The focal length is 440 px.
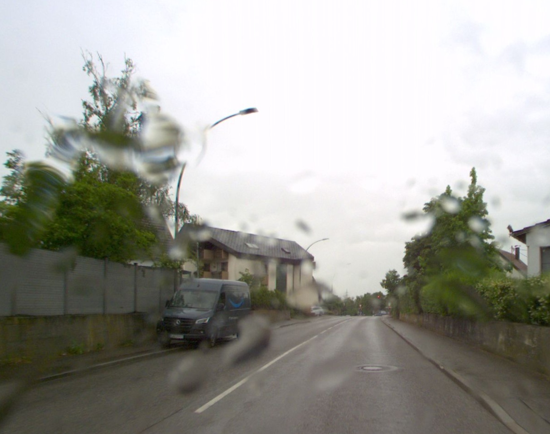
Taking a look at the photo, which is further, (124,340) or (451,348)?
(124,340)

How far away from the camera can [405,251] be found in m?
45.6

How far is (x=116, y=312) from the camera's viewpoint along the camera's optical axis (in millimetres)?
16119

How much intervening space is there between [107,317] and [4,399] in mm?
7628

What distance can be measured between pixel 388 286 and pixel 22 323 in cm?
3617

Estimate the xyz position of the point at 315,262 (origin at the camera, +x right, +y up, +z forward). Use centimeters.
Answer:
(639, -687, 6705)

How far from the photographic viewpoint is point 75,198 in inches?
580

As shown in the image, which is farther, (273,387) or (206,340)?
(206,340)

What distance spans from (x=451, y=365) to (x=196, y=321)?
32.3ft

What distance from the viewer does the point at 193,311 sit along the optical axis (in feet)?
53.7

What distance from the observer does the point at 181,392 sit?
7.69m

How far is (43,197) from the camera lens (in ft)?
49.0

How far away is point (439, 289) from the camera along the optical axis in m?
17.7

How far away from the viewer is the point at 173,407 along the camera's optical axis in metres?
6.56

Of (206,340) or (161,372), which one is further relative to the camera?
(206,340)

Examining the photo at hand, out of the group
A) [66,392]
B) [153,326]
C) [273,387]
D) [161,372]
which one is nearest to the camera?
[273,387]

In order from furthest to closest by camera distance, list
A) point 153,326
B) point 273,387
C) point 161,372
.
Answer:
point 153,326 > point 161,372 > point 273,387

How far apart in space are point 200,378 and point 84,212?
7660 mm

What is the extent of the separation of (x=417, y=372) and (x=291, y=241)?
6010 cm

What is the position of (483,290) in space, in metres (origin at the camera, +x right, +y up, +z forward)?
(6.00, -2.04, 11.84)

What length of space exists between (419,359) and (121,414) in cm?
747

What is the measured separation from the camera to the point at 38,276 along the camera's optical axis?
12973mm

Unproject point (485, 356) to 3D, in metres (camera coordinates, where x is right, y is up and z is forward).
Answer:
(5.23, -3.37, 9.96)
